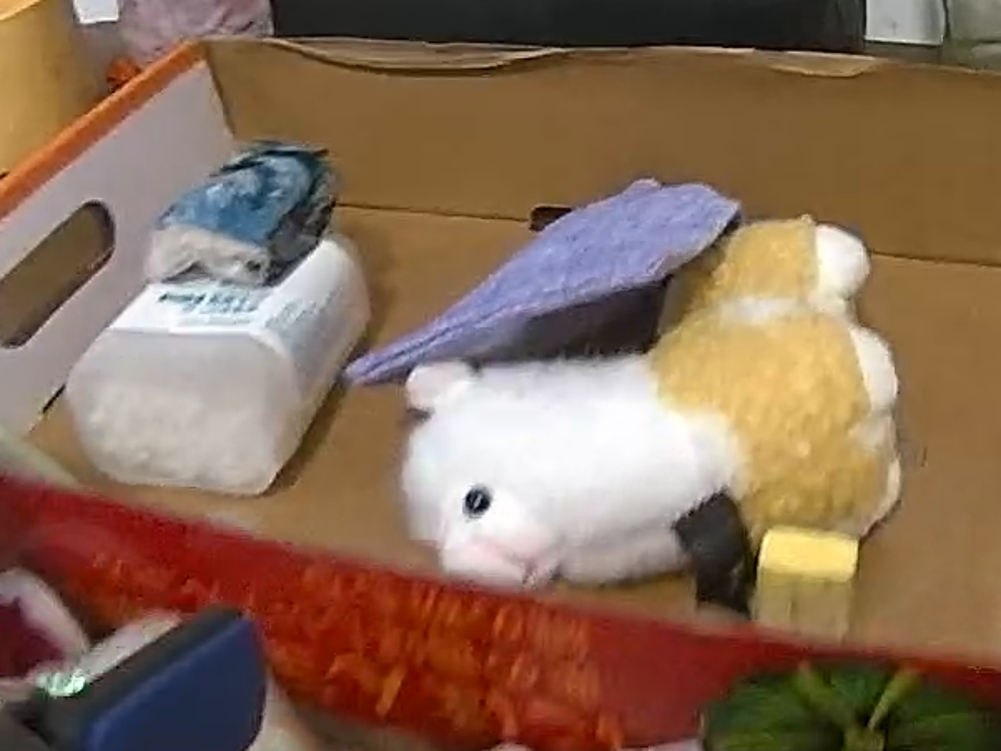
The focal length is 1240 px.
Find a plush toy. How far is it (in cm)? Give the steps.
Position in the image: (542, 469)
Endpoints: (402, 492), (894, 400)
Span in the image = √((894 − 402)² + (492 − 400)²) = 501 px
Real span ≈ 12.1 cm
Distance = focal length × real span ÷ span in the image = 1240 × 12.1 ÷ 501 = 29.9 cm
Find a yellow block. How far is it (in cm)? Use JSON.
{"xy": [810, 567], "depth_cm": 26.6}
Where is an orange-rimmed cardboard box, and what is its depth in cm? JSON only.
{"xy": [976, 191], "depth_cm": 39.9}
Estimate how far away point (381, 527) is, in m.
0.33
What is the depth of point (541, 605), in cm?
21.6
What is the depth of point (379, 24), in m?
0.54
